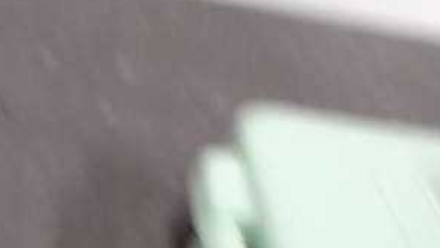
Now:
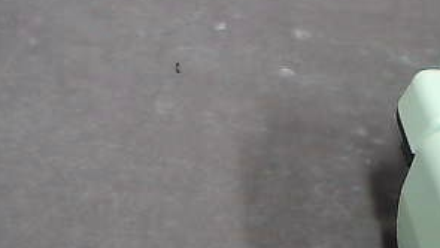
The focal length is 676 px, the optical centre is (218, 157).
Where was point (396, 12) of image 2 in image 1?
[216, 45]
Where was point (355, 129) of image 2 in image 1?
[166, 177]
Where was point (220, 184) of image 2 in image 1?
[35, 242]
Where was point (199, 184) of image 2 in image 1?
[15, 243]
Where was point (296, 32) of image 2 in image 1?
[122, 66]
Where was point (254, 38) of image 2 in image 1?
[80, 73]
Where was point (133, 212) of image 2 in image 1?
out of view
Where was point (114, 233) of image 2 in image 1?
out of view
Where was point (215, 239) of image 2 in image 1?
out of view
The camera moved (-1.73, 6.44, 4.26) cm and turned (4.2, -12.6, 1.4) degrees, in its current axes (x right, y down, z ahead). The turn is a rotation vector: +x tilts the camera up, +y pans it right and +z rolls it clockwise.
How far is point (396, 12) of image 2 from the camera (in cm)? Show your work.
In image 1: (216, 45)
Lens distortion: small
Corrected for the turn = (216, 45) rotated by (-4.2, 12.6, -1.4) degrees = (364, 92)
Parallax in y = 92 - 12 = 80 px
Pixels from centre = 92 - 157 = -65 px
Depth = (focal length * move down - pixels from centre * move ahead) / parallax = (676 * 6.44 - (-65) * 4.26) / 80 = (4353.44 - (-276.9)) / 80 = 4630.34 / 80 = 57.9 cm
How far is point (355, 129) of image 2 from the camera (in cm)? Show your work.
In image 1: (166, 177)
Lens distortion: small
Corrected for the turn = (166, 177) rotated by (-4.2, 12.6, -1.4) degrees = (317, 227)
Parallax in y = 227 - 129 = 98 px
Pixels from centre = 227 - 157 = 70 px
Depth = (focal length * move down - pixels from centre * move ahead) / parallax = (676 * 6.44 - 70 * 4.26) / 98 = (4353.44 - 298.2) / 98 = 4055.24 / 98 = 41.4 cm
